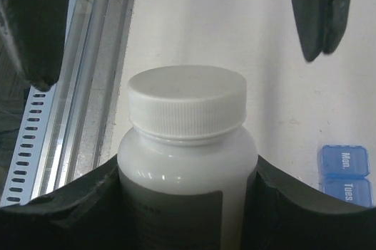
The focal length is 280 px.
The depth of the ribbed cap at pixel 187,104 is 78 millimetres.
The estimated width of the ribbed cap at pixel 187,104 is 37 millimetres.
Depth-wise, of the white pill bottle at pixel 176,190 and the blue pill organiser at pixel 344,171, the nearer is the white pill bottle.
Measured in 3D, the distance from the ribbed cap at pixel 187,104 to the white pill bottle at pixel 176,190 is 27 millimetres.
